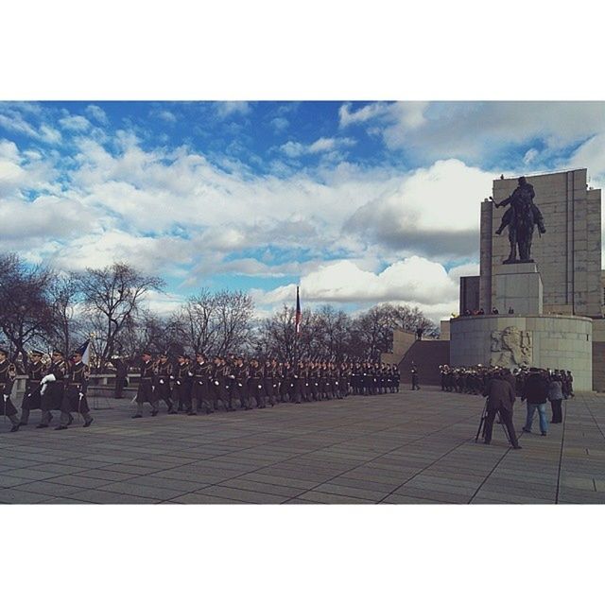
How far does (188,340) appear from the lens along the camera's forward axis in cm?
5369

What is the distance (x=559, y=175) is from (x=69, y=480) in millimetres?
68864

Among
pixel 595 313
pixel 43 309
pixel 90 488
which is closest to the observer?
pixel 90 488

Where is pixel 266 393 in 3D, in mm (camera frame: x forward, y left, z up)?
(21469, 1238, -3102)

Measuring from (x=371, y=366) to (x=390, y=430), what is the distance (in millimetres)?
18010

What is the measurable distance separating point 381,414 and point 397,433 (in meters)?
5.19

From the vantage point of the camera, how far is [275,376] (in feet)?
74.0

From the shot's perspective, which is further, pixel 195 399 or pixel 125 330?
pixel 125 330

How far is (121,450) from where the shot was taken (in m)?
10.6

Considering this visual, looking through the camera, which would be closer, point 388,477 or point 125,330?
point 388,477

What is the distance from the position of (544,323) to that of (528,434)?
73.3ft

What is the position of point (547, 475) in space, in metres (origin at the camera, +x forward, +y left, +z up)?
(9.26, -3.60, -2.54)

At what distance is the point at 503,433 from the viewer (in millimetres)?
14844

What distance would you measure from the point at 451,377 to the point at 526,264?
33.1 feet

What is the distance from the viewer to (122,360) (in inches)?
1264

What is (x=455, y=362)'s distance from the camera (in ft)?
126

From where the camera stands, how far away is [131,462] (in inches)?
370

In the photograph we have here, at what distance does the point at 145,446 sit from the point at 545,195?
215 feet

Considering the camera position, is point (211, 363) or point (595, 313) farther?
point (595, 313)

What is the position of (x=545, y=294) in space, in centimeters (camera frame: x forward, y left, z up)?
(6675, -2574, 85)

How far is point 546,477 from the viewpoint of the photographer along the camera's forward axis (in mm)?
9109

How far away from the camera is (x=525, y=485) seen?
848 centimetres

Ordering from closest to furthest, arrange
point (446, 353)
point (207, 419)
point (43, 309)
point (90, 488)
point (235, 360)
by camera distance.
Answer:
1. point (90, 488)
2. point (207, 419)
3. point (235, 360)
4. point (43, 309)
5. point (446, 353)
